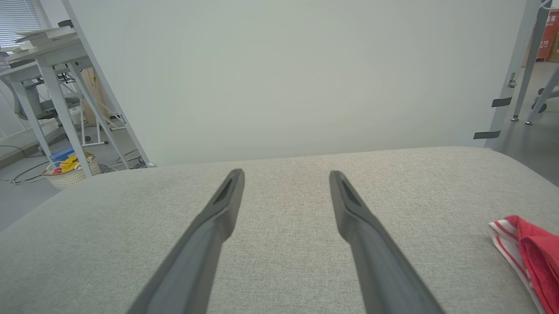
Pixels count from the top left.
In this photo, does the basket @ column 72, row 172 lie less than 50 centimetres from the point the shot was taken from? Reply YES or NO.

NO.

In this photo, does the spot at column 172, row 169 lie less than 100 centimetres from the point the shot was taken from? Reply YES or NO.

YES.

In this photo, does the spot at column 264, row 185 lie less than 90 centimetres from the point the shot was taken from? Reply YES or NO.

YES.

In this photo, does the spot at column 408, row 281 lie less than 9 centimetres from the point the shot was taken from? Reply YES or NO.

YES.

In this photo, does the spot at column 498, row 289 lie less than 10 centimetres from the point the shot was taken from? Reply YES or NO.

NO.

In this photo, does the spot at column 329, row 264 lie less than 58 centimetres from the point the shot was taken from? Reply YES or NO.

YES.

